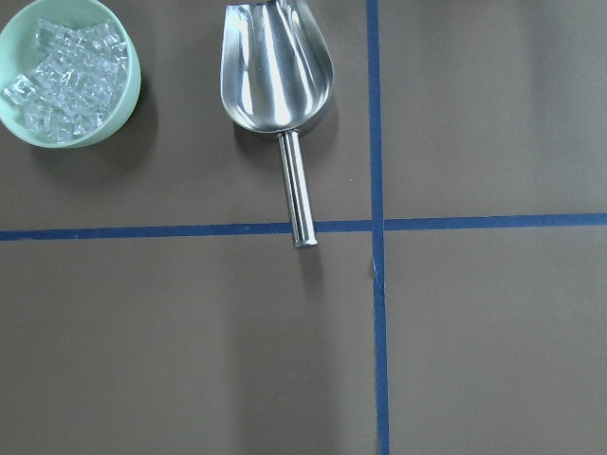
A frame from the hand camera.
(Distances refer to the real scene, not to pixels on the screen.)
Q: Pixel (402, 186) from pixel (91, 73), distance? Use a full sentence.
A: A string stretched from pixel (402, 186) to pixel (91, 73) would measure 11.6 inches.
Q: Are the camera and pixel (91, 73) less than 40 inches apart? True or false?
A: True
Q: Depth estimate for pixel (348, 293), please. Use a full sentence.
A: The depth at pixel (348, 293) is 15.3 inches.
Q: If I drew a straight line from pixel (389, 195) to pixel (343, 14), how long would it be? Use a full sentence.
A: The real-world distance between pixel (389, 195) and pixel (343, 14) is approximately 6.8 inches.
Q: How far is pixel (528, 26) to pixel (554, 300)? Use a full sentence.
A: The real-world distance between pixel (528, 26) and pixel (554, 300) is approximately 9.3 inches.
